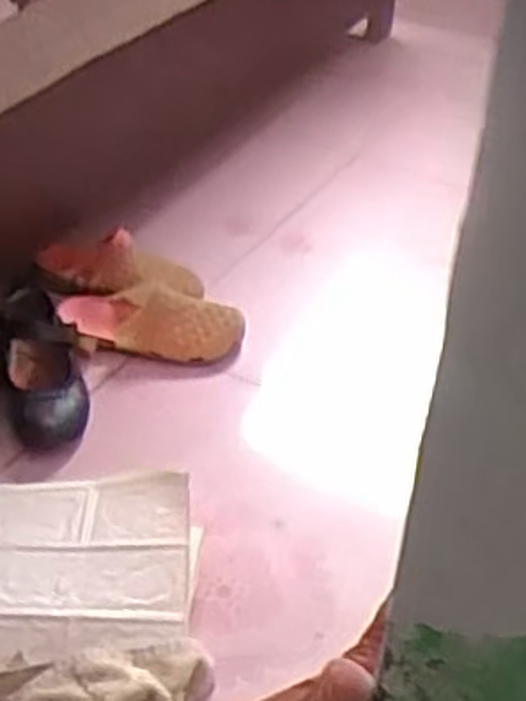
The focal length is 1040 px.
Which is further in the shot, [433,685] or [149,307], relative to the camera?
[149,307]

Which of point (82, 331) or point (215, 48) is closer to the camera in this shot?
point (82, 331)

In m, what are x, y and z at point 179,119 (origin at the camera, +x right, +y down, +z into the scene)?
(-0.118, -0.330, 1.561)

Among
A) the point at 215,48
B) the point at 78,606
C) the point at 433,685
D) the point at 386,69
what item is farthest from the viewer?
the point at 386,69

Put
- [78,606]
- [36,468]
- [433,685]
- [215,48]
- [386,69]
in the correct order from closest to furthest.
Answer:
[433,685]
[78,606]
[36,468]
[215,48]
[386,69]

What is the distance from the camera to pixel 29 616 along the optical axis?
941 mm

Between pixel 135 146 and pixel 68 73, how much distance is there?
8.72 inches

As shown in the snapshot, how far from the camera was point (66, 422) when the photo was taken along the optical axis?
1.18m

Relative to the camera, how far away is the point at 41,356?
4.105 ft

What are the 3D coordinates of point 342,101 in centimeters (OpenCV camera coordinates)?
(14.3, -43.5, 189.4)

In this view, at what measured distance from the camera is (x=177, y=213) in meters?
1.55

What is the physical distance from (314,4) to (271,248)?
58.0 cm

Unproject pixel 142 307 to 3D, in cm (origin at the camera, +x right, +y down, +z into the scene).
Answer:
(-14.8, -5.1, 130.9)

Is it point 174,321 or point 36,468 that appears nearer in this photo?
point 36,468

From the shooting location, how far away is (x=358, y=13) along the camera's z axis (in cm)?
200.7

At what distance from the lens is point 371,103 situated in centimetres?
189.0

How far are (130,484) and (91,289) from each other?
15.00 inches

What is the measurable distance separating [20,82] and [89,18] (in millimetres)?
130

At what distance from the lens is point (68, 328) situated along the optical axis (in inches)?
49.16

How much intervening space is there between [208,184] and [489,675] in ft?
4.82

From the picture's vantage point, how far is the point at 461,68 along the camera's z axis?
1.97 metres

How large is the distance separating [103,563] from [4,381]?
0.933ft

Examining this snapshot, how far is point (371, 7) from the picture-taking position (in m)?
2.04
